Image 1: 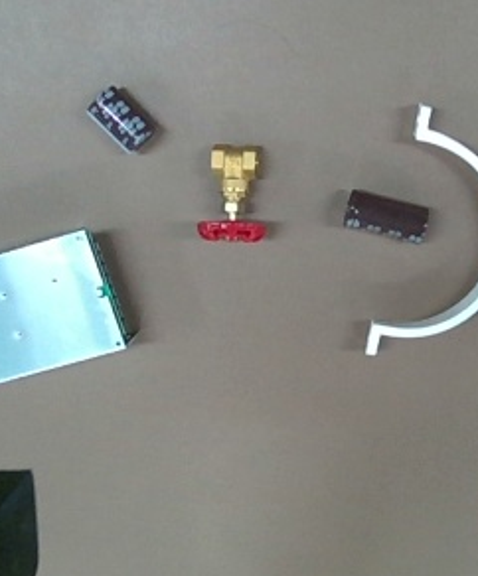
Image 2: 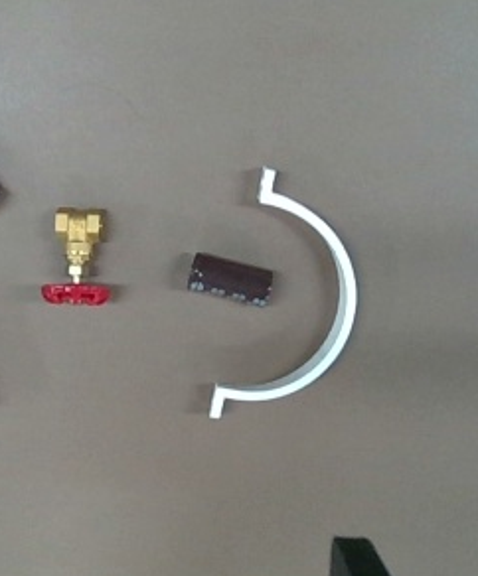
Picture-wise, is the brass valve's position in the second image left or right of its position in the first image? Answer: left
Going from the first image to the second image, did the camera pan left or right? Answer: right
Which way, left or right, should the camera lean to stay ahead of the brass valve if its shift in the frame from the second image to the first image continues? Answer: right
